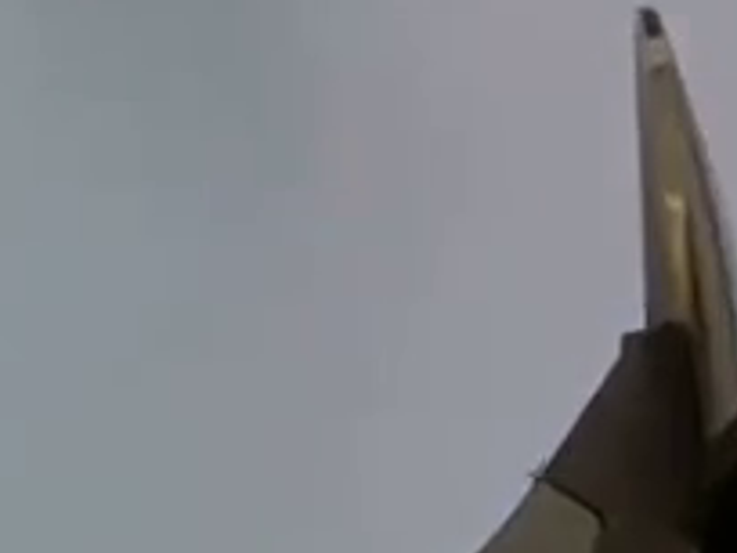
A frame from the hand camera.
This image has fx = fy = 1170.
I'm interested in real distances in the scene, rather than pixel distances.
Distance between pixel <442, 265> and pixel <77, 471> please
Say it as you would aloud. One hundred thirty-five millimetres
Estimate how far pixel <204, 547> lies from pixel <153, 525> in the physical scene. Say it as you would aloud. Seventeen millimetres
How far apart are pixel <131, 424> and pixel <623, 276> in real space, point to point? Say it as you would aloud. One hundred seventy-four millimetres
Which would the camera see as farther away: pixel <272, 92> or pixel <77, 471>? Pixel <272, 92>
